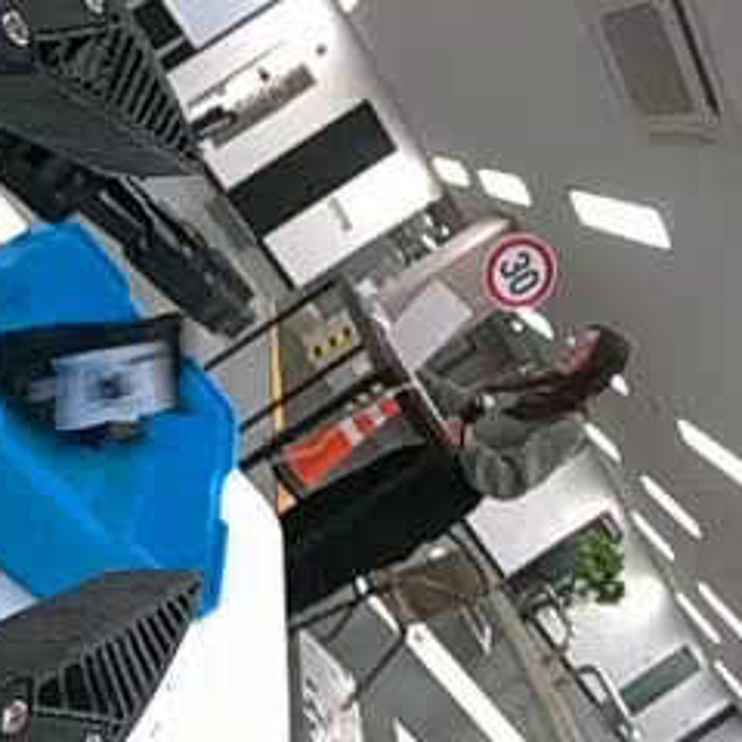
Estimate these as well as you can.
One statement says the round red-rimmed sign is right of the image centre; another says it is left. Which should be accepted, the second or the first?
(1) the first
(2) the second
1

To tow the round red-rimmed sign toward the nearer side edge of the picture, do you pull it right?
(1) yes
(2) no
1

